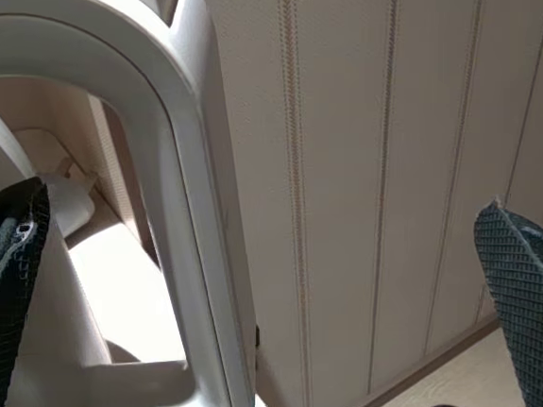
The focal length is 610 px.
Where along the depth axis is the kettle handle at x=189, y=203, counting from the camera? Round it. around 5 inches
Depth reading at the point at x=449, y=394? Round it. around 43 inches
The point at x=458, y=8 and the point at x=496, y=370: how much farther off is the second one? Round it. around 20 inches
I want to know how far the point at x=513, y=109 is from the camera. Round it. around 31 inches
